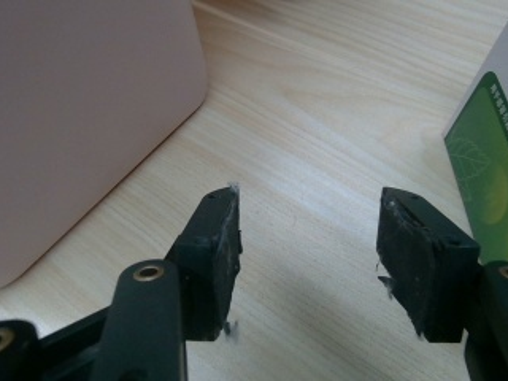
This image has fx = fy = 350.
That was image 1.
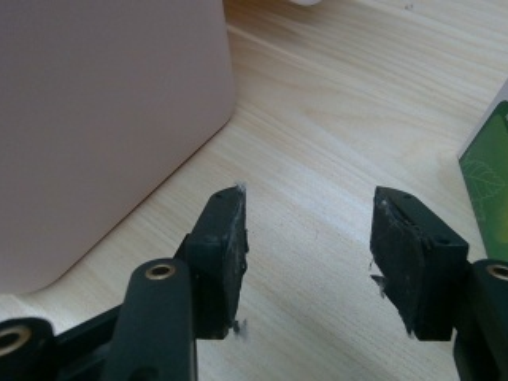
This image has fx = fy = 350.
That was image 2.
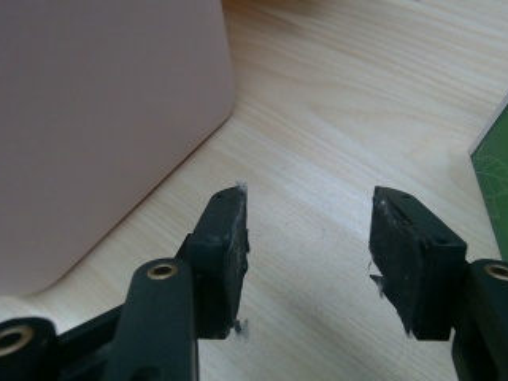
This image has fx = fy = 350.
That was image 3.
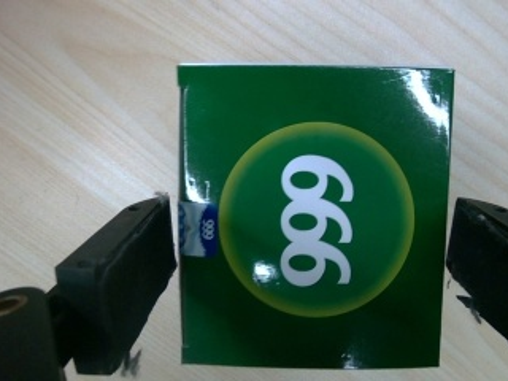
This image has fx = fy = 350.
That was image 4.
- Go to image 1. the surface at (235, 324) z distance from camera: 13.3 cm
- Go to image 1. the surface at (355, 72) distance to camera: 19.1 cm
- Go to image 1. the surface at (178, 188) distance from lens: 16.6 cm
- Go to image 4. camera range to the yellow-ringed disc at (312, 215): 8.4 cm
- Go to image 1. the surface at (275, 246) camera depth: 14.7 cm
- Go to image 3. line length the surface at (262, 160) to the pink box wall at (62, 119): 9.0 cm
